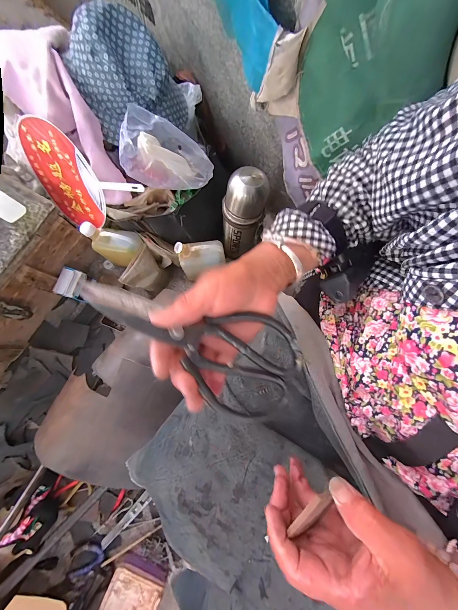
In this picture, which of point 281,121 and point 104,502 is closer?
point 281,121

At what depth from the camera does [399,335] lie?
0.698 ft

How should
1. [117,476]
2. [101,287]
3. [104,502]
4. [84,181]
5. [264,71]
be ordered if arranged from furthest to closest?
[104,502] > [84,181] > [117,476] > [264,71] > [101,287]

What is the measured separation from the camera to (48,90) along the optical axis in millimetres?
435

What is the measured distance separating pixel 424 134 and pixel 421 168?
3.0cm

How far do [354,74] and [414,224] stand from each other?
0.860 feet

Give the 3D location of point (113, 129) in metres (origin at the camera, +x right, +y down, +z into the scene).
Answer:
(-0.245, -0.371, 0.512)

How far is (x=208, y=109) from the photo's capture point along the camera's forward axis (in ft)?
2.104

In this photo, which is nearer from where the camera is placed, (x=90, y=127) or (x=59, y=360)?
(x=90, y=127)

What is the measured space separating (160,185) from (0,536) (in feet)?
2.102

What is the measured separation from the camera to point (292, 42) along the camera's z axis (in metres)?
0.335

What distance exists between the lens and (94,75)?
1.454 feet

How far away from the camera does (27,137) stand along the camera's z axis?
18.57 inches

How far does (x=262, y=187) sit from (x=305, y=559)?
52.5cm

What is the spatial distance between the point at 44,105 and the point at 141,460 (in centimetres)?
62.6

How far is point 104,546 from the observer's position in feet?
1.867

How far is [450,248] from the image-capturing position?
161 mm

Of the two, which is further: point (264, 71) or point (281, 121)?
point (281, 121)

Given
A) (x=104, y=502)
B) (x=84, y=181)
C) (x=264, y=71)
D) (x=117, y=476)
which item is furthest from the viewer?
(x=104, y=502)

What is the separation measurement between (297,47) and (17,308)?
0.697 meters

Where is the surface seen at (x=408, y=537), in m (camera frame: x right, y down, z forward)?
(0.126, 0.163, 0.169)

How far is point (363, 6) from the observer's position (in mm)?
264

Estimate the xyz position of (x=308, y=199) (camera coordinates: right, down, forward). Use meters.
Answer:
(0.086, -0.115, 0.264)
